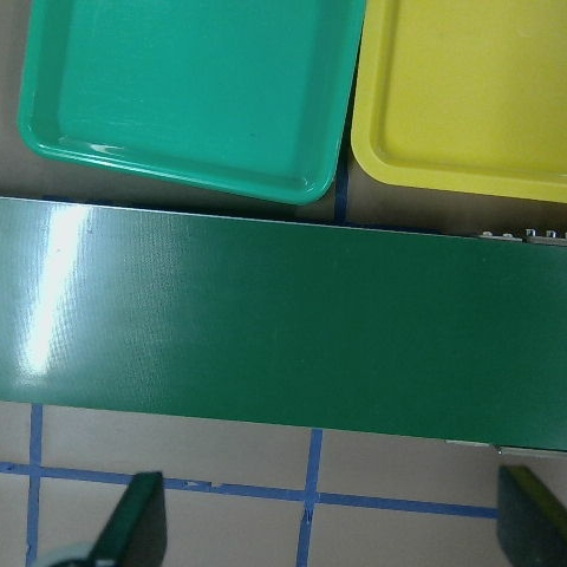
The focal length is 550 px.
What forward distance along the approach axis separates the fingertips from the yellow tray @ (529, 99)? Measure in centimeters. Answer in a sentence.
Counting only the direction the gripper points, the yellow tray @ (529, 99) is ahead of the jaw tips by 30.2 centimeters.
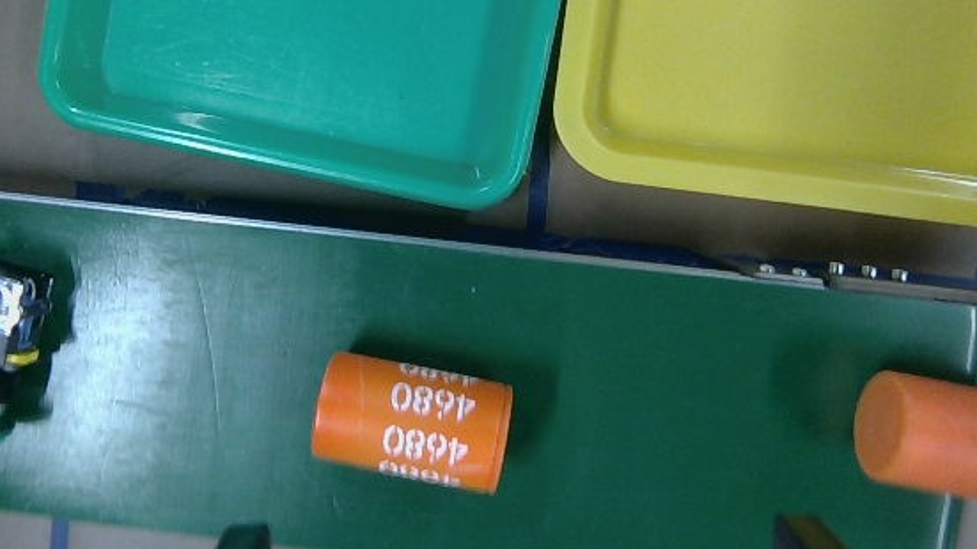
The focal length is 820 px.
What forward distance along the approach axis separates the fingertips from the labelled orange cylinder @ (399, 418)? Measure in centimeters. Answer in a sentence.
Counting only the direction the gripper points, the labelled orange cylinder @ (399, 418) is ahead of the jaw tips by 18.7 centimeters.
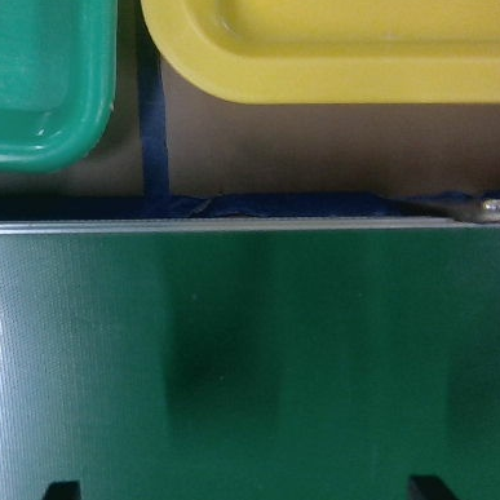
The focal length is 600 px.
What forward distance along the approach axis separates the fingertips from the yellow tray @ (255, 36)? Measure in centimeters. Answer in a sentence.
Counting only the direction the gripper points, the yellow tray @ (255, 36) is ahead of the jaw tips by 7.0 centimeters.
